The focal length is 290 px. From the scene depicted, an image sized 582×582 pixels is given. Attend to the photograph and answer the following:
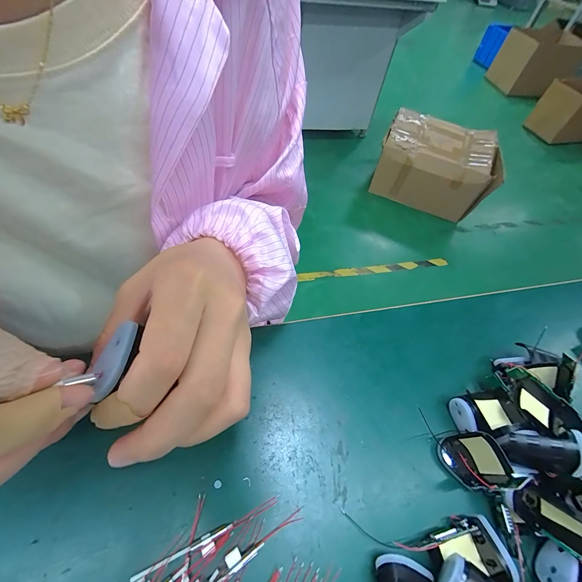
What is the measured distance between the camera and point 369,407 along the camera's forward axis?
24.4 centimetres

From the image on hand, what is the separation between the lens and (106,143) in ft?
0.582

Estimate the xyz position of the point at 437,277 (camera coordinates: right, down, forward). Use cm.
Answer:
(68.6, -6.2, 135.4)

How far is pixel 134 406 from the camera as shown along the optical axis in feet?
0.356

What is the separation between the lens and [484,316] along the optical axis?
0.305 metres

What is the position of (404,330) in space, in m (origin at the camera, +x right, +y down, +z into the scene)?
(0.114, 0.040, 0.289)

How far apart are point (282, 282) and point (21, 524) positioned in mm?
232

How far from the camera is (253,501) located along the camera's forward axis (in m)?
0.200

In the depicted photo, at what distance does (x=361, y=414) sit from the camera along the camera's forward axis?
0.240 metres

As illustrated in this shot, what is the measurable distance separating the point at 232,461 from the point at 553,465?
223 mm

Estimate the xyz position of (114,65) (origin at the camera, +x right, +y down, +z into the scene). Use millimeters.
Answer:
(-98, -125, 160)

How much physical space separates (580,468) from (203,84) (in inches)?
13.22

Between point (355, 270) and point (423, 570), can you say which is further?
point (355, 270)

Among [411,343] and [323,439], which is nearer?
[323,439]

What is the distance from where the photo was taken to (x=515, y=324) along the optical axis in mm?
298

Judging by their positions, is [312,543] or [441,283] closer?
[312,543]

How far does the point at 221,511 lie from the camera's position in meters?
0.194

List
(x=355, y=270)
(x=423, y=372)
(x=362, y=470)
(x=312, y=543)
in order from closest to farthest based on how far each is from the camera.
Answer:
(x=312, y=543)
(x=362, y=470)
(x=423, y=372)
(x=355, y=270)

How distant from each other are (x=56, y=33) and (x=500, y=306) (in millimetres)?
410

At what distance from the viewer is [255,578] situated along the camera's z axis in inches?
7.04

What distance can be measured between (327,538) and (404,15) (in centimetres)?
196.7

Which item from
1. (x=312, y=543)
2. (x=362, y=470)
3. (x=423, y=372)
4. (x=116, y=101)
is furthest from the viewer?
(x=423, y=372)

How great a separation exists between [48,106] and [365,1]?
2.002 m
